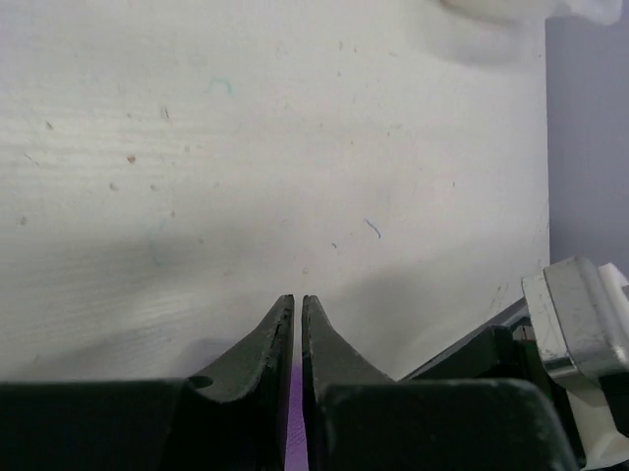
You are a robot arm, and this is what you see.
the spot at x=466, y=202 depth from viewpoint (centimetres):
40.5
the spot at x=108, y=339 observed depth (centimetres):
17.1
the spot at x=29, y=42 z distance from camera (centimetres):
15.0
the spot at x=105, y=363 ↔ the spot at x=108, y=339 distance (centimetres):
1.1
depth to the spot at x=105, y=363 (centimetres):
17.1
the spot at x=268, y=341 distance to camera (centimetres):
9.8
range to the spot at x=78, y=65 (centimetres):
16.1
